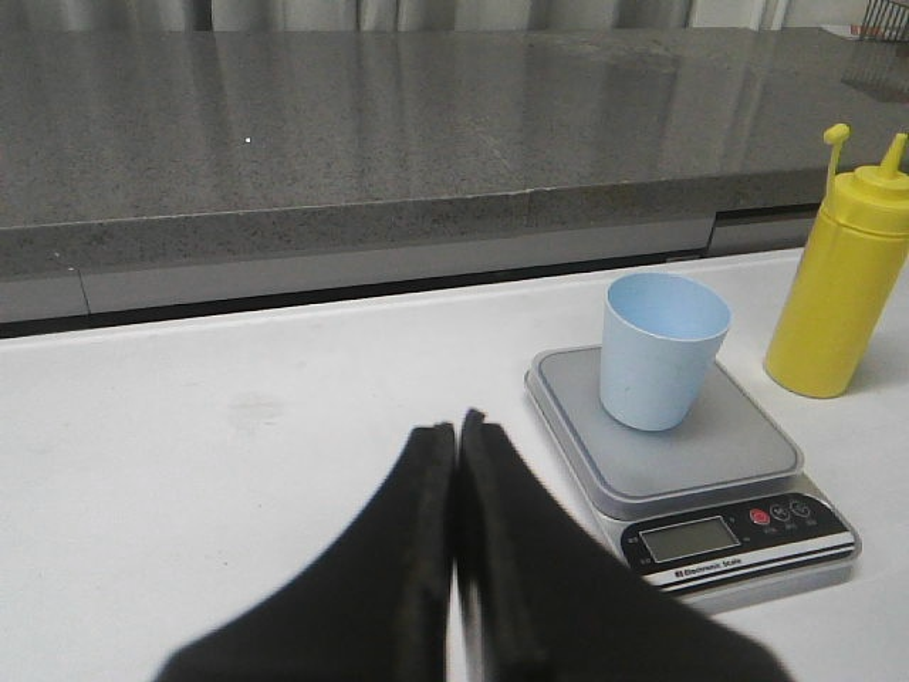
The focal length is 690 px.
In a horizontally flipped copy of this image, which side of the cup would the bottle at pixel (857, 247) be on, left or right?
Left.
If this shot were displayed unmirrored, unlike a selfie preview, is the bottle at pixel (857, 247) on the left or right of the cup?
Right.
